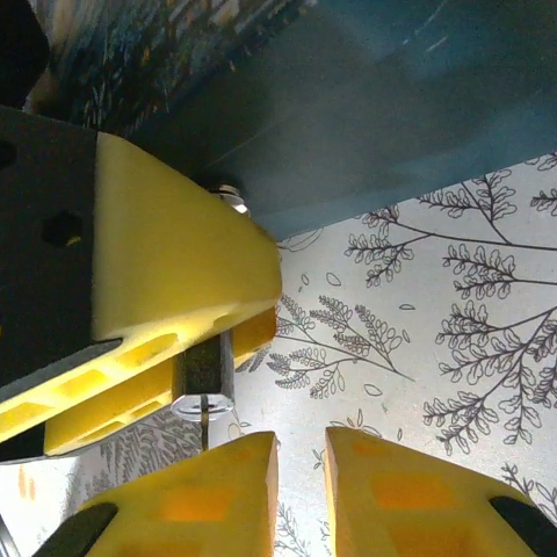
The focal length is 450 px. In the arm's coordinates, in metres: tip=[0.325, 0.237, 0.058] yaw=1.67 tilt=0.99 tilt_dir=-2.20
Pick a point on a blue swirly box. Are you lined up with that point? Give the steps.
Blue swirly box: pixel (419, 105)
Going straight down, the gripper lands at: (422, 424)
Gap right in the picture ≈ 0.034 m
Gap up in the picture ≈ 0.062 m
Picture right, in the arm's axes = (cos(yaw), sin(yaw)) = (cos(1.67), sin(1.67)) = (-0.099, 0.995)
Picture up, in the arm's axes = (-sin(yaw), cos(yaw)) = (-0.995, -0.099)
Move = gap right × picture right + gap up × picture up = 0.034 × (-0.099, 0.995) + 0.062 × (-0.995, -0.099) = (-0.065, 0.028) m
Target = tip + move = (0.325, 0.237) + (-0.065, 0.028) = (0.260, 0.265) m
Length of the move = √((-0.065)² + 0.028²) = 0.071 m
Lined up (within 0.02 m)? 0.071 ≥ 0.02, so no
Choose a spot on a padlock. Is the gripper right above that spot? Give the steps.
Padlock: pixel (202, 369)
Going straight down, the gripper lands at: (422, 424)
Gap right in the picture ≈ -0.005 m
Gap up in the picture ≈ 0.018 m
Picture right, in the arm's axes = (cos(yaw), sin(yaw)) = (cos(1.67), sin(1.67)) = (-0.099, 0.995)
Picture up, in the arm's axes = (-sin(yaw), cos(yaw)) = (-0.995, -0.099)
Move = gap right × picture right + gap up × picture up = -0.005 × (-0.099, 0.995) + 0.018 × (-0.995, -0.099) = (-0.017, -0.007) m
Target = tip + move = (0.325, 0.237) + (-0.017, -0.007) = (0.308, 0.230) m
Length of the move = √((-0.017)² + (-0.007)²) = 0.018 m
Lined up (within 0.02 m)? 0.018 < 0.02, so yes
